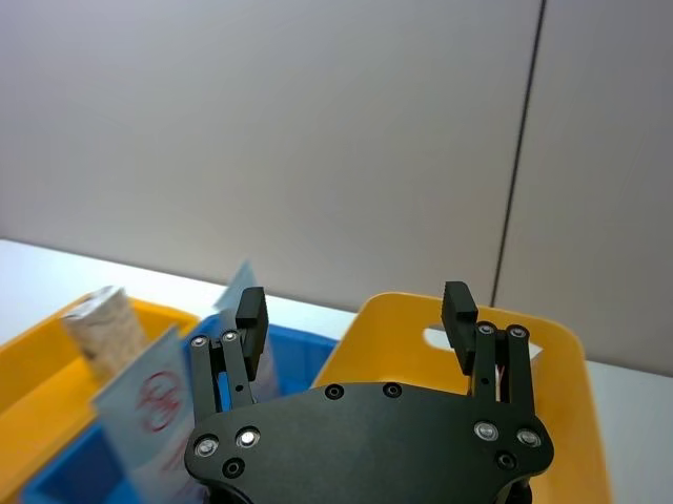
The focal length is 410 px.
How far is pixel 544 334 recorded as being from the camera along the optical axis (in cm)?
33.6

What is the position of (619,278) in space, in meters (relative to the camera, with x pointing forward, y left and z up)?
(0.412, -0.284, -0.030)

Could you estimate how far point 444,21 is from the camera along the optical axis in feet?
1.189

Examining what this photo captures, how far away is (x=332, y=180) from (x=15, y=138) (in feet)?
1.802

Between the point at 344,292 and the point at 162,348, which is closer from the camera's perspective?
the point at 162,348

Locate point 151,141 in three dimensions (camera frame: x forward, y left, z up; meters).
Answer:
(0.553, 0.251, 0.146)

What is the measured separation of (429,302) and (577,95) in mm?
219

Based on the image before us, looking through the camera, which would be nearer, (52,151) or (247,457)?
(247,457)

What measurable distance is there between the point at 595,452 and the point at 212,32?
50.6 centimetres

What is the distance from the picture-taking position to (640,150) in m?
0.353

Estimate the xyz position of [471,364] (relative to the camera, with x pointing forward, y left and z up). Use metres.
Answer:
(0.150, -0.048, -0.042)

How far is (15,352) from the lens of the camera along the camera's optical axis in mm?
439

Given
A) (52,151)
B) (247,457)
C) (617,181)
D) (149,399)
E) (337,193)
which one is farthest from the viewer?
(52,151)

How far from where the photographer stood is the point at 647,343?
1.429 feet

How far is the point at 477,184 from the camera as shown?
16.41 inches

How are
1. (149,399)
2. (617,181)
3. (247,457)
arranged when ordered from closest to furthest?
1. (247,457)
2. (149,399)
3. (617,181)

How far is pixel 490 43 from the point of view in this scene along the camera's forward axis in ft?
1.169

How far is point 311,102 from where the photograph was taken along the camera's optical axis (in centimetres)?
44.3

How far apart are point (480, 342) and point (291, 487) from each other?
3.36 inches

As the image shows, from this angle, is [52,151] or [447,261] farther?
[52,151]

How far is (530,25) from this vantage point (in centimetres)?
34.0

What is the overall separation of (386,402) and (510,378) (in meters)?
0.051

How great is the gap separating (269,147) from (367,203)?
5.27 inches
